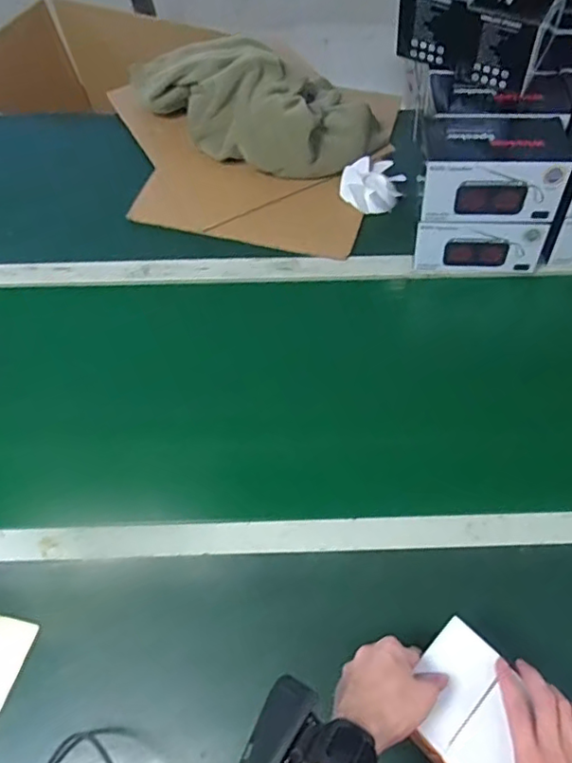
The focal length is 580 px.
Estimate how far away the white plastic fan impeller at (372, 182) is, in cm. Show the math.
Endpoints: (340, 181), (405, 181)
Actual span ≈ 11.3 cm
Span in pixels = 405 - 340 = 65 px
Depth = focal length * actual span / span in pixels = 580 * 11.3 / 65 = 100.8 cm
